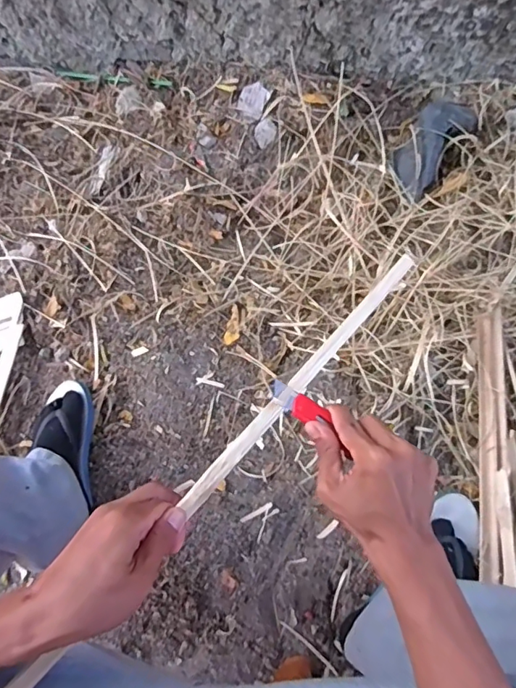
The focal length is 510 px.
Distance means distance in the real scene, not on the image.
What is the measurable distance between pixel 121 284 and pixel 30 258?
0.614 ft

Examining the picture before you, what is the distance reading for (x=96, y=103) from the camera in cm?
103.9

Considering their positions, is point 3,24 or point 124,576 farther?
point 3,24

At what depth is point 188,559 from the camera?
29.94 inches

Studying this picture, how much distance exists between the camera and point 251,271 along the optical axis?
0.931 m

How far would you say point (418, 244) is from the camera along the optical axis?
90.0cm

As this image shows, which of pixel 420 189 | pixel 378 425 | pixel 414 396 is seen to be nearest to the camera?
pixel 378 425

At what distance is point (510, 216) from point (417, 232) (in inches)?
6.25

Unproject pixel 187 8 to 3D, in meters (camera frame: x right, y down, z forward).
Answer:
(-0.127, -0.606, 0.917)

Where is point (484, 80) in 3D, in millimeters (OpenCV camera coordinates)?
(426, -497, 957)

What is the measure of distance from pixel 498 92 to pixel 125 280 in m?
0.764

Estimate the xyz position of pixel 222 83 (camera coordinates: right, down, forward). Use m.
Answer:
(-0.070, -0.506, 0.988)

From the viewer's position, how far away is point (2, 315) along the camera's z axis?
910 mm

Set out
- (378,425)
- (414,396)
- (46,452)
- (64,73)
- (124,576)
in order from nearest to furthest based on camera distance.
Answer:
1. (124,576)
2. (378,425)
3. (46,452)
4. (414,396)
5. (64,73)

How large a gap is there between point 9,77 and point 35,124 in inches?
4.75

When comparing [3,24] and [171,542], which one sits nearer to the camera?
[171,542]

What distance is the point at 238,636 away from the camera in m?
0.723

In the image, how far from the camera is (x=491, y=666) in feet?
1.175

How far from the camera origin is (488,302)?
0.847m

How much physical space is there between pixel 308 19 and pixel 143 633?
103.4cm

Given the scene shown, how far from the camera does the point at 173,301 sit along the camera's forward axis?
0.917m

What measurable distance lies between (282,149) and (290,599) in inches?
30.42

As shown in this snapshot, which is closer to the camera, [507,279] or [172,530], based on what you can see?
[172,530]
